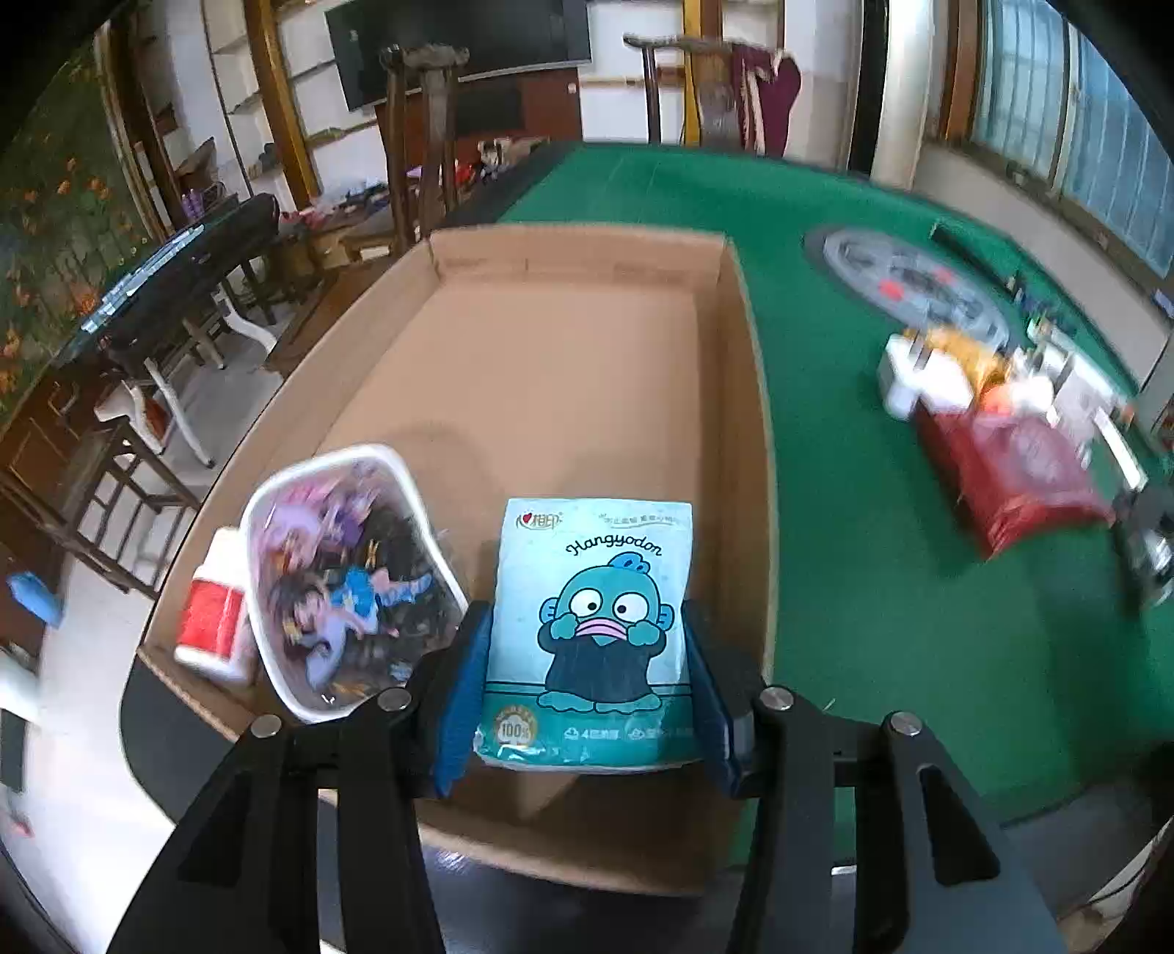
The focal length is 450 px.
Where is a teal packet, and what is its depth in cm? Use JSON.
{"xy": [588, 671], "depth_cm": 9.9}
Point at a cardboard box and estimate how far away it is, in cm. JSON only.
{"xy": [515, 359], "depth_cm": 22.9}
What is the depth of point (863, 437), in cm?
18.7
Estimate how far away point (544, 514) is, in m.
0.12
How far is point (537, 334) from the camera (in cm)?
24.1
